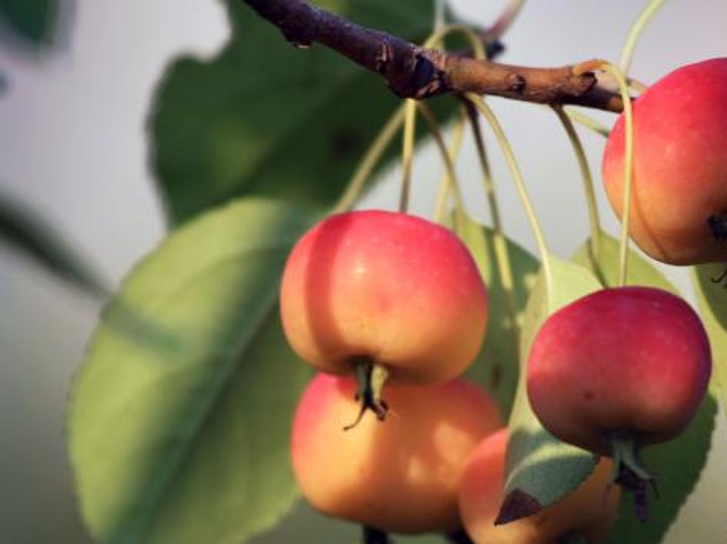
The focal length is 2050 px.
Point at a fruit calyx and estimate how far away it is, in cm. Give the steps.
Position in the image: (632, 472)
Opposite edges: (620, 434), (646, 521)
Span in the image = sqrt((646 - 620)^2 + (521 - 434)^2) = 91 px
Physical span: about 1.1 cm
Distance = focal length * physical span / span in the image = 2050 * 1.1 / 91 = 24.8 cm
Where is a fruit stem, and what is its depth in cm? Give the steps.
Position in the image: (495, 217)
Opposite edges: (471, 103), (517, 337)
Span in the image = sqrt((517 - 471)^2 + (337 - 103)^2) = 238 px
Physical span: about 3.7 cm
Distance = focal length * physical span / span in the image = 2050 * 3.7 / 238 = 31.9 cm
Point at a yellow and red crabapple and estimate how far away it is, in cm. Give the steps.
Position in the image: (618, 375)
Opposite edges: (578, 446), (667, 292)
Span in the image = sqrt((667 - 578)^2 + (446 - 292)^2) = 178 px
Physical span: about 2.1 cm
Distance = focal length * physical span / span in the image = 2050 * 2.1 / 178 = 24.2 cm
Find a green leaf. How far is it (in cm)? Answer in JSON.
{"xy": [189, 397], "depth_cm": 34.1}
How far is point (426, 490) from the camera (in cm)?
29.2
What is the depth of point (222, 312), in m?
0.347
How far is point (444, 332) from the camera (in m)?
0.278
